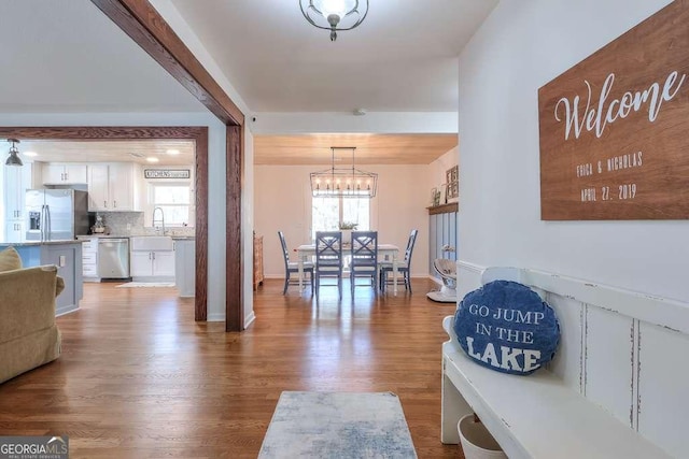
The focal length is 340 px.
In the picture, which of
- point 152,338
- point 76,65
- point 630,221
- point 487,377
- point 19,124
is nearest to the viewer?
point 630,221

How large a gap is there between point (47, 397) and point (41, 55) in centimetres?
236

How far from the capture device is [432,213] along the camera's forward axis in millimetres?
6578

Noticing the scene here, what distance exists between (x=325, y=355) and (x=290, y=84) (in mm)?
2330

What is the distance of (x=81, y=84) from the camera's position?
9.74ft

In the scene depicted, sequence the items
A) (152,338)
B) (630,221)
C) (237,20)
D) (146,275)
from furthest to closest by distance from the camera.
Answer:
1. (146,275)
2. (152,338)
3. (237,20)
4. (630,221)

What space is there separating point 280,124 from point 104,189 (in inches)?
178

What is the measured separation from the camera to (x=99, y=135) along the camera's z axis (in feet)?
12.3

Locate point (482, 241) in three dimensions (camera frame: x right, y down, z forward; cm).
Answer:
(84, 7, 206)

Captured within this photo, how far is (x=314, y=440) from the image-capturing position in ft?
5.35

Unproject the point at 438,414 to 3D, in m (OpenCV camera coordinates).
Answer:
(0.52, 1.01, 1.86)

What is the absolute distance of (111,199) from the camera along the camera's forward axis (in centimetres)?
636

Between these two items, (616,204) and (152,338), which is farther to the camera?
(152,338)

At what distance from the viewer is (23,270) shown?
2473 millimetres

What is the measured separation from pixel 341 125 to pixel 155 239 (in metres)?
4.40

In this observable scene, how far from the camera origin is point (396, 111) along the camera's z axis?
3779mm

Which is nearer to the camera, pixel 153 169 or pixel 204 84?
pixel 204 84

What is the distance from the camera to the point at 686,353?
869mm

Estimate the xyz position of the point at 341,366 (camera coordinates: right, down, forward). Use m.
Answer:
(-0.02, 1.00, 2.50)

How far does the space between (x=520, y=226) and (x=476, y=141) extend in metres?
0.75

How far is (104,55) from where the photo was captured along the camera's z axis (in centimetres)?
248

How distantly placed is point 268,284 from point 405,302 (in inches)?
104

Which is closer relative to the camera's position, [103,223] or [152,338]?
[152,338]
